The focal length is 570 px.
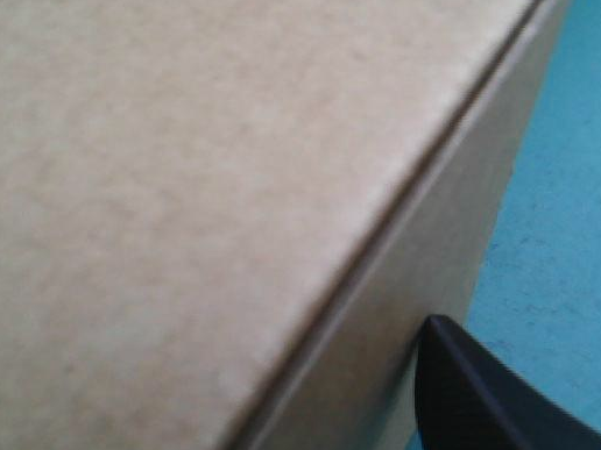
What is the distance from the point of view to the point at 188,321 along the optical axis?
2.61 inches

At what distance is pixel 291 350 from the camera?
64 millimetres

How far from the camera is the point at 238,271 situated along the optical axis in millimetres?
68

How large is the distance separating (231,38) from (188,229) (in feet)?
0.107

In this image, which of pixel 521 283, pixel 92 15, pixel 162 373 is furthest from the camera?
pixel 521 283

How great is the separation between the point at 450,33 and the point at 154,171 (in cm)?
4.6

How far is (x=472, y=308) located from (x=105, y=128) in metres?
0.197

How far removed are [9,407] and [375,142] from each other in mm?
53

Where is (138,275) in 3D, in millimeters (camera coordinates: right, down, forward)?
(-20, 6, 70)

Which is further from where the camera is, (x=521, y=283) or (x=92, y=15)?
(x=521, y=283)

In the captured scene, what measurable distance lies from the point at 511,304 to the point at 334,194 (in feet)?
0.633

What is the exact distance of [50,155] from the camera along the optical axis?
3.16 inches

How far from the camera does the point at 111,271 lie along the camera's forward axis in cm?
7.1

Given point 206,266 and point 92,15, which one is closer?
point 206,266

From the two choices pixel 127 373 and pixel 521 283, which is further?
pixel 521 283

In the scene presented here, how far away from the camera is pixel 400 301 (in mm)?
94

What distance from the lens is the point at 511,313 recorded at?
0.240 meters

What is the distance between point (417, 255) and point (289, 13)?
42 millimetres

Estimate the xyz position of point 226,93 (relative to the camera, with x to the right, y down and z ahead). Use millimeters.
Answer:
(-11, -19, 82)

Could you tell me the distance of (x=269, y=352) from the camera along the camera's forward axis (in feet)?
0.208

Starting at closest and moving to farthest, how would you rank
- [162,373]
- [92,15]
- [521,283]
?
[162,373], [92,15], [521,283]

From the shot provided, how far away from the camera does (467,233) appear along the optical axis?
0.410 feet

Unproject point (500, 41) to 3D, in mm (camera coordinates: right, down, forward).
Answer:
(28, -26, 82)
